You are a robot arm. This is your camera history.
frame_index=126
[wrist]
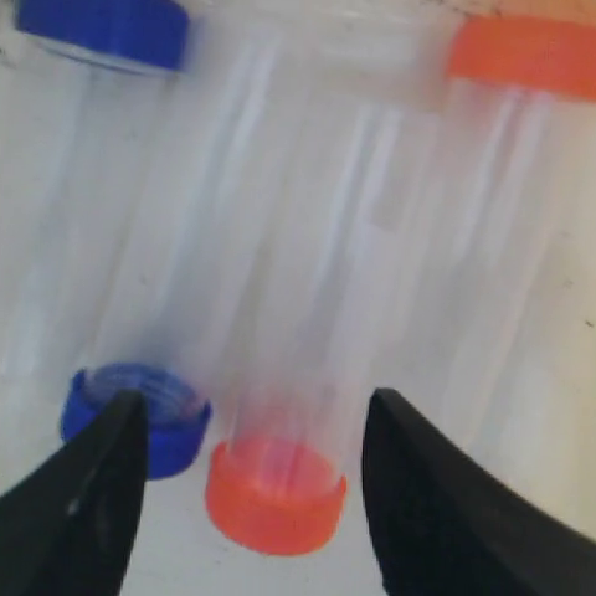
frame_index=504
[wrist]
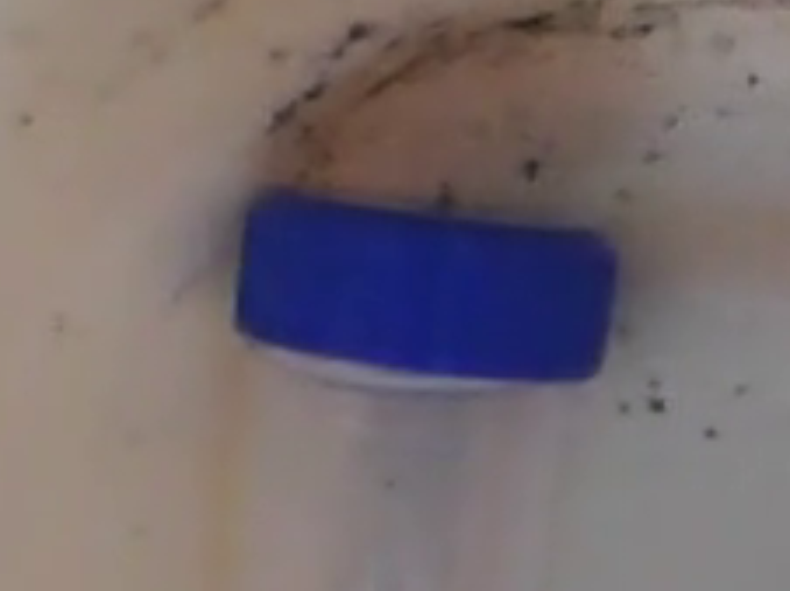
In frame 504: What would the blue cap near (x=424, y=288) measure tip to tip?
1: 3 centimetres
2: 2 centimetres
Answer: 1: 3 centimetres
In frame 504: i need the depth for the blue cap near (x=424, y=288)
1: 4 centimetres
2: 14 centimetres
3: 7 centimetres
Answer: 2: 14 centimetres
